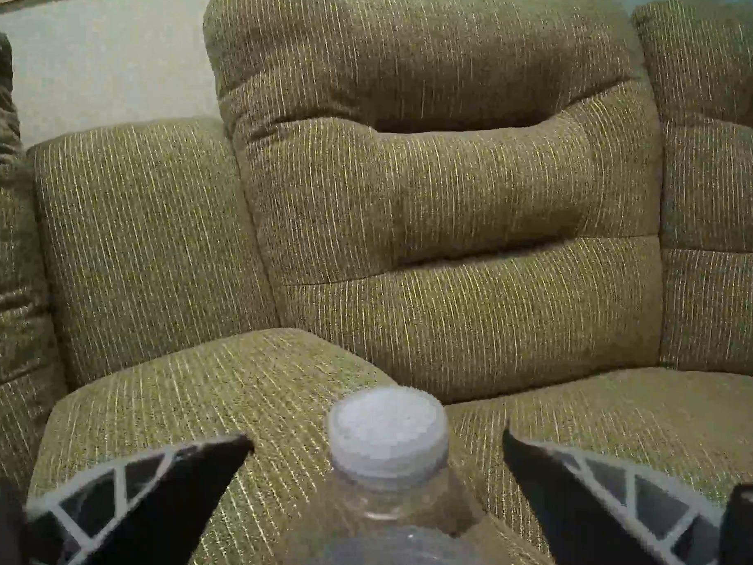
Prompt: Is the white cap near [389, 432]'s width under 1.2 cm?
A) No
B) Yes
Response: A

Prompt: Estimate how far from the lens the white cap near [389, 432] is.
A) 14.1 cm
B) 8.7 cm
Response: B

